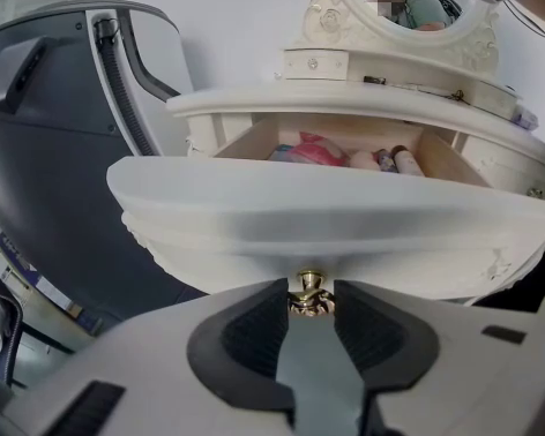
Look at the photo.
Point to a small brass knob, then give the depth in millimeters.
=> column 310, row 292, 99 mm
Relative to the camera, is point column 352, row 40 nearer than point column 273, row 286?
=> no
